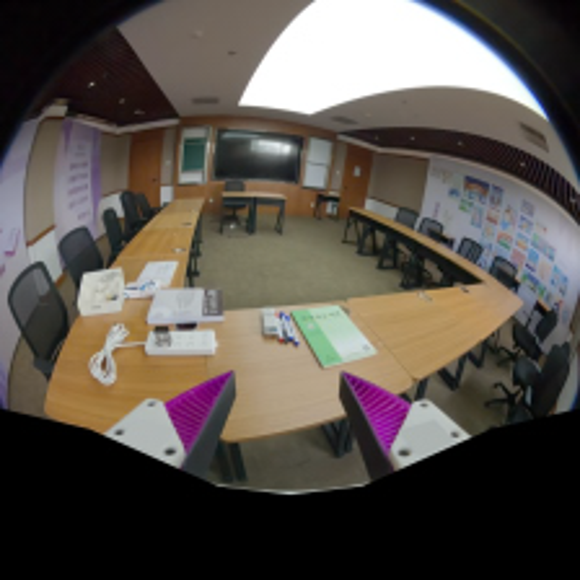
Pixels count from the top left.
What depth does the camera see the dark screen at (metres)? It may not be in the frame, in which case answer not visible. 4.92
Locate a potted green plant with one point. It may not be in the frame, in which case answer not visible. not visible
Give a pixel on a wooden table, and its distance along the optical axis in metres. It may not be in the frame, in which case answer not visible. column 389, row 332, 0.81 meters
Between the white box located at column 185, row 337 and the spot at column 211, row 286, how far is it (metres)? It may not be in the frame, in which case answer not visible. 1.85
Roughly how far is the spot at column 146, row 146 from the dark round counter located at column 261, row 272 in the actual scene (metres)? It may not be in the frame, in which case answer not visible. not visible
